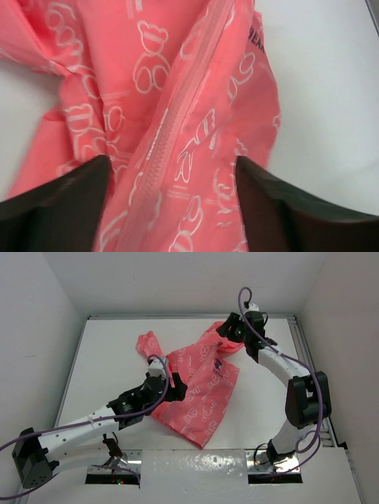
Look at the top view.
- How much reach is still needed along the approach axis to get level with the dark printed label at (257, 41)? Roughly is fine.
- 7in
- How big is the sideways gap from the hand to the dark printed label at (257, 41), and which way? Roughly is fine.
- Right 3in
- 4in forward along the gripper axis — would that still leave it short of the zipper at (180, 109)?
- No
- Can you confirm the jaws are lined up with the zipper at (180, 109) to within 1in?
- No
